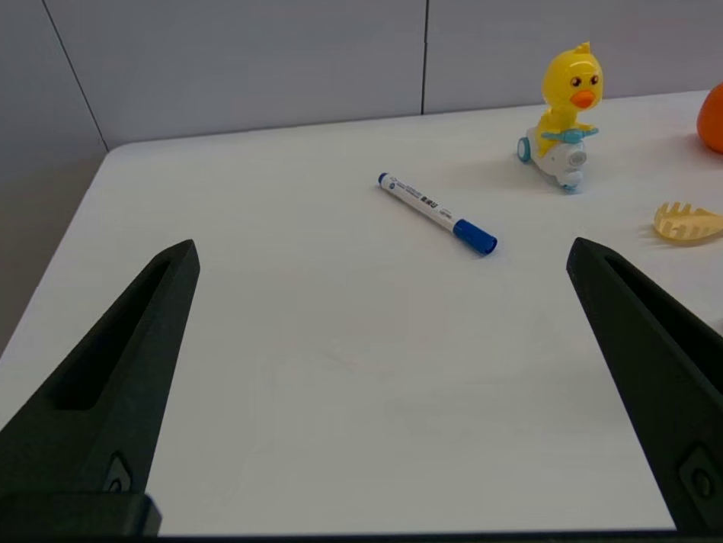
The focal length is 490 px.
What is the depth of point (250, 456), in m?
0.304
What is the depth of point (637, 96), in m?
0.638
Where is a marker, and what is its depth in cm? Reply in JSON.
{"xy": [483, 242], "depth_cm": 42.0}
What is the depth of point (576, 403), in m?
0.317
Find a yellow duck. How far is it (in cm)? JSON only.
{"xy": [574, 75], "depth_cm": 43.9}
